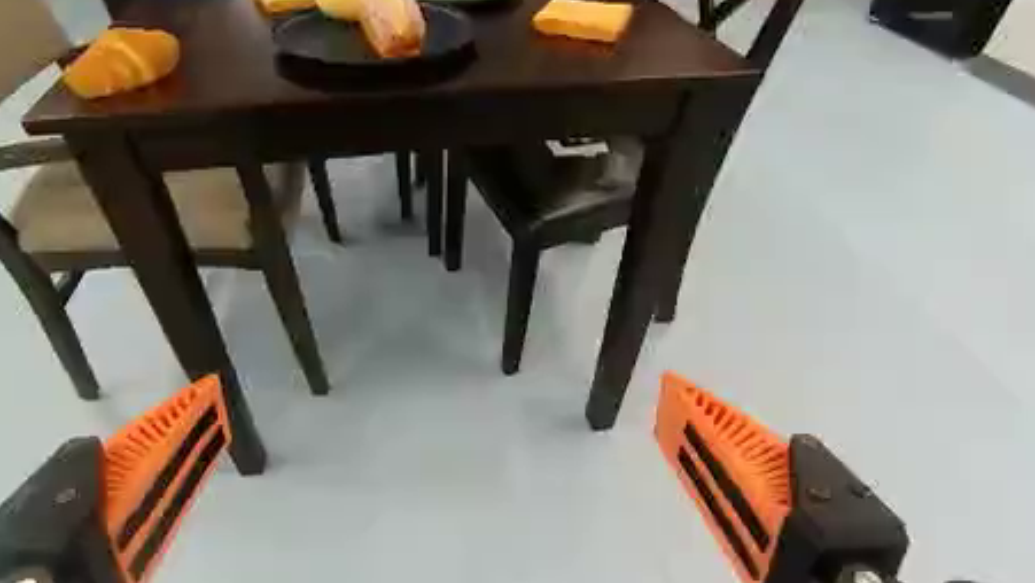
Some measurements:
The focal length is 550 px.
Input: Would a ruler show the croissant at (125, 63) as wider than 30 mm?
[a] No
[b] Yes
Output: [b]
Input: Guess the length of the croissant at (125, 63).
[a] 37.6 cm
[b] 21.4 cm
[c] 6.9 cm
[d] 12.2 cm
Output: [d]
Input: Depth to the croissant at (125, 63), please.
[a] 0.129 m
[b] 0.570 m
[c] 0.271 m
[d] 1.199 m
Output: [b]
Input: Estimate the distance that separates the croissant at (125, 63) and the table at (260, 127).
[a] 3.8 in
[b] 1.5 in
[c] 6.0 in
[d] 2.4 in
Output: [c]
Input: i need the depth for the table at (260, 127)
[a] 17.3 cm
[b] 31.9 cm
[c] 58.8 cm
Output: [c]
